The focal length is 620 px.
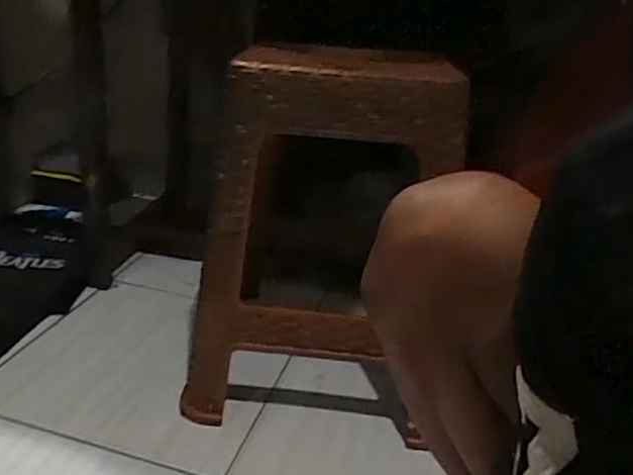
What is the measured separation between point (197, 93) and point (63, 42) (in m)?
0.33

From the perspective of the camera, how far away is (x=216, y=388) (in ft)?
2.74

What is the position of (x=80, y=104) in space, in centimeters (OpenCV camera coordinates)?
(-59.9, -33.7, 153.2)

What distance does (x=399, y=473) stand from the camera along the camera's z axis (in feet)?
2.58

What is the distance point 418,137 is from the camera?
720 millimetres

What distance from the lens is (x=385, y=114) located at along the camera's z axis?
712mm

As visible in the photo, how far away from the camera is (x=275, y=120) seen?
2.331ft

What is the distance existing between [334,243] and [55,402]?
589mm

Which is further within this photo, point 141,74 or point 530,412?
point 141,74

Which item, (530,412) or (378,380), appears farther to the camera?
(378,380)

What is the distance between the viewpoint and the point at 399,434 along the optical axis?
86.1 centimetres

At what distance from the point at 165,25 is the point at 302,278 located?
1.949ft

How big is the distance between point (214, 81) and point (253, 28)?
16.8 centimetres

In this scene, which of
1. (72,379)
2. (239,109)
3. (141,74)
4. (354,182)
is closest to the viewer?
(239,109)

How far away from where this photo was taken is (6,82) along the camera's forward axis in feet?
4.85

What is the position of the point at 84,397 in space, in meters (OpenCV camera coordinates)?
(-0.341, 0.235, 0.888)

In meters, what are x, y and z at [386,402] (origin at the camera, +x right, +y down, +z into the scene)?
(0.101, 0.242, 0.913)

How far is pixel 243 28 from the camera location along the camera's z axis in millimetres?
1332

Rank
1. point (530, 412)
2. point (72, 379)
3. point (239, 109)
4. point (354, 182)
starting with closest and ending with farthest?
1. point (530, 412)
2. point (239, 109)
3. point (72, 379)
4. point (354, 182)

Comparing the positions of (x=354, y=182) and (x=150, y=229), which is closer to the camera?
(x=354, y=182)

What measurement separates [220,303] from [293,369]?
21.2 cm

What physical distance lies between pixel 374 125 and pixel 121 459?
20.41 inches

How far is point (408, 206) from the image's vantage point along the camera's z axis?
0.38m
